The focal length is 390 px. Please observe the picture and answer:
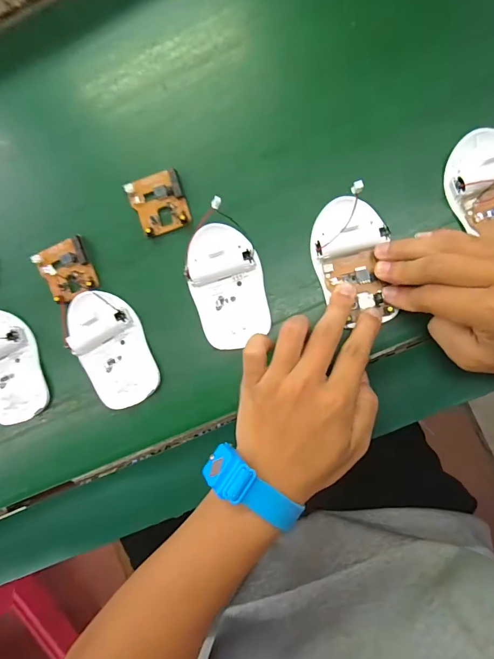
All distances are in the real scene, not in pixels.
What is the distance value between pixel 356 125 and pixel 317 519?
44.5 cm

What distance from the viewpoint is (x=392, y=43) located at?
396 mm

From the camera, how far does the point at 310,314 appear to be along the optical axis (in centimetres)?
30.1

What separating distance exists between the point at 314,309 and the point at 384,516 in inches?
10.44

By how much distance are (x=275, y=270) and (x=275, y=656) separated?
33.3 cm

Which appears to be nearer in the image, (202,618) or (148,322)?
(202,618)

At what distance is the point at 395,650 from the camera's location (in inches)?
12.31

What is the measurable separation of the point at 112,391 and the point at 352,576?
303 mm

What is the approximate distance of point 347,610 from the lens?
0.368 m

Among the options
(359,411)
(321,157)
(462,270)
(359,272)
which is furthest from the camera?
(321,157)

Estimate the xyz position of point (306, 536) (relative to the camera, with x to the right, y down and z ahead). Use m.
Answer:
(0.066, 0.232, 0.438)

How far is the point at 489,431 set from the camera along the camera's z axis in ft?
3.285

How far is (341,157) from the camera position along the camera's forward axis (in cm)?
44.3

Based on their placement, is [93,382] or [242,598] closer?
[93,382]

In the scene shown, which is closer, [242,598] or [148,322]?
[148,322]

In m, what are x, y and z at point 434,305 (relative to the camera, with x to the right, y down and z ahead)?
(0.120, -0.015, 0.250)

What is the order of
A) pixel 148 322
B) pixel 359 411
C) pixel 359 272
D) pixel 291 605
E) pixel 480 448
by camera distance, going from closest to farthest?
pixel 359 411, pixel 359 272, pixel 148 322, pixel 291 605, pixel 480 448

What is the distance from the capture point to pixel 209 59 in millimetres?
324

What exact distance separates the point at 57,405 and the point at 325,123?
40.5 centimetres

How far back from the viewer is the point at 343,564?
40.7 cm

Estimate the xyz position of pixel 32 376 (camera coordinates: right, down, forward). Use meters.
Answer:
(-0.183, 0.040, 0.332)

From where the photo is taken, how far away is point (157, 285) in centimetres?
33.1

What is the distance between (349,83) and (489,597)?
49.6 cm
